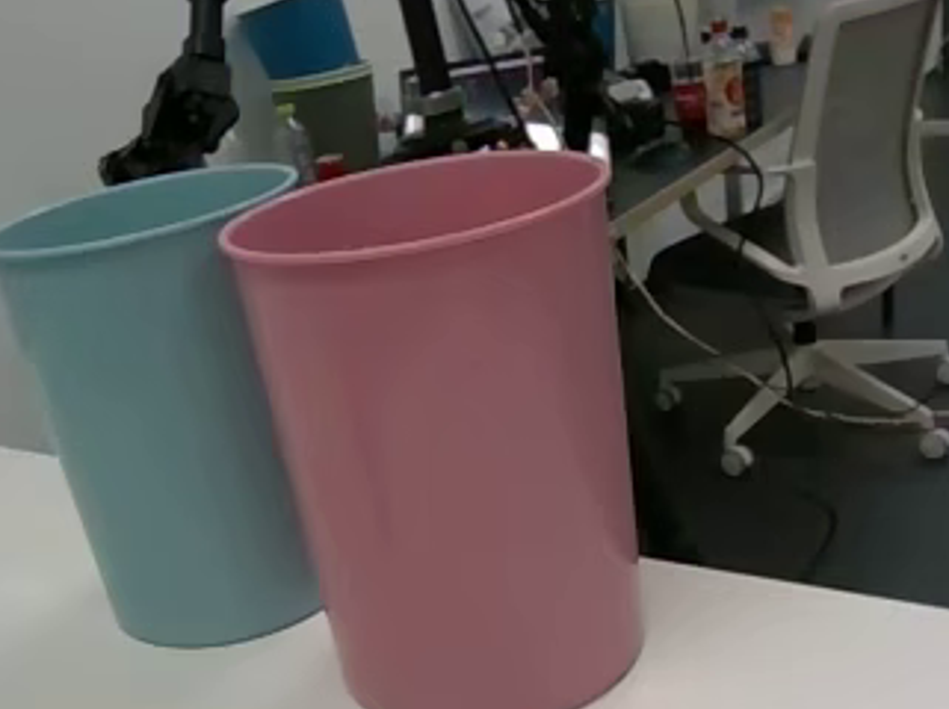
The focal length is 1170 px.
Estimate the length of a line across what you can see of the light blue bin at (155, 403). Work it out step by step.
Actual size: about 26.1 cm
Edges: (138, 183), (164, 641)
Size in pixels = sqrt((164 - 138)^2 + (641 - 183)^2) = 459 px
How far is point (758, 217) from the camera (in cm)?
250.4
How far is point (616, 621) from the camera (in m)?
0.517
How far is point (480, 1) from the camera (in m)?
2.733
